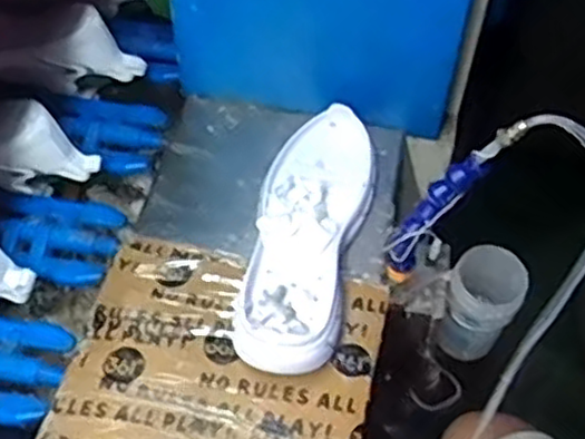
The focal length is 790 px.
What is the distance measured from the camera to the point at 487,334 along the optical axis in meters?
0.79

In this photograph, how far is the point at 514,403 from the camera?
1.45 m

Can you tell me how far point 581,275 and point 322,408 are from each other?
0.25 m

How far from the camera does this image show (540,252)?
1141mm

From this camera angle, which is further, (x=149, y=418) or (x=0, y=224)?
(x=0, y=224)

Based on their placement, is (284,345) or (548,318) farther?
(548,318)

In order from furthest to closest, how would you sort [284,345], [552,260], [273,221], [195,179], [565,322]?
[565,322] → [552,260] → [195,179] → [273,221] → [284,345]

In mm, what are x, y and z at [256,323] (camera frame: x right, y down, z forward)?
(-29, 84, 635)

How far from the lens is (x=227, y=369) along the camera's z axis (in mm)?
660

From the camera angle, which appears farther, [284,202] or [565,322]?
[565,322]

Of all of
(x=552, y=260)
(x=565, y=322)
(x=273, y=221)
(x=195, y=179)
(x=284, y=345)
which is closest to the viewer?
(x=284, y=345)

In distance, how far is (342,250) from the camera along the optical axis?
0.71 metres

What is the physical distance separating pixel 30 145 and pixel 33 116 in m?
0.03

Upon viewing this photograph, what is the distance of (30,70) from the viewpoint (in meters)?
0.87

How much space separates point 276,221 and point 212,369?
0.14 m

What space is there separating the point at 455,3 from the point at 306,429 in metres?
0.40

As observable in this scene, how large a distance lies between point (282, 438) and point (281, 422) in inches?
0.54

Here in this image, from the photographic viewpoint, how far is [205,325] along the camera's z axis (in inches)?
26.89

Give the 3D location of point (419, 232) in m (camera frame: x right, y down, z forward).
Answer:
(0.109, 0.011, 0.672)

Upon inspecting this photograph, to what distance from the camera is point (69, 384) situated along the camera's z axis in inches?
25.84

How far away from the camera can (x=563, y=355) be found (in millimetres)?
1426

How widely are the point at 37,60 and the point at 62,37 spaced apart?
4.0cm

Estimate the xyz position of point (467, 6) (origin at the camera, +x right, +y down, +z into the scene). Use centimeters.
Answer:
(16.0, -19.6, 71.5)
